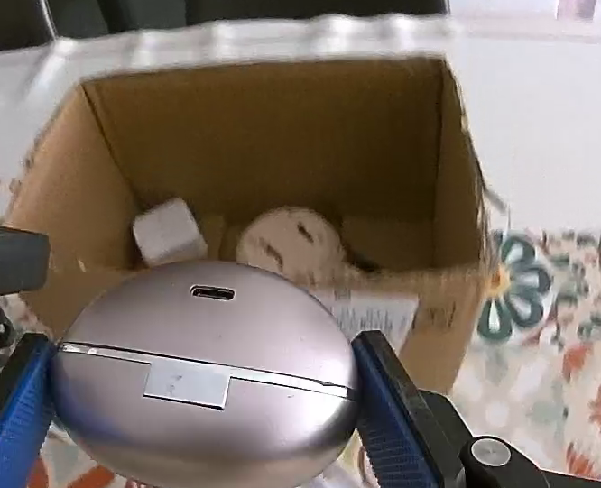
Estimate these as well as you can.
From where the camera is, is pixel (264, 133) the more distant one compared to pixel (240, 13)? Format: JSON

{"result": false}

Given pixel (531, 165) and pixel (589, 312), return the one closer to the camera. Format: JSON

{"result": "pixel (589, 312)"}

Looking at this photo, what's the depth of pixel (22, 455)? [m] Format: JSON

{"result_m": 0.09}

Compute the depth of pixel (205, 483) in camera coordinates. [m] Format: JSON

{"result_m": 0.10}

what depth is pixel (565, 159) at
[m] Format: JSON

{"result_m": 0.44}

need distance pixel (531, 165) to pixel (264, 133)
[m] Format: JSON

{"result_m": 0.24}

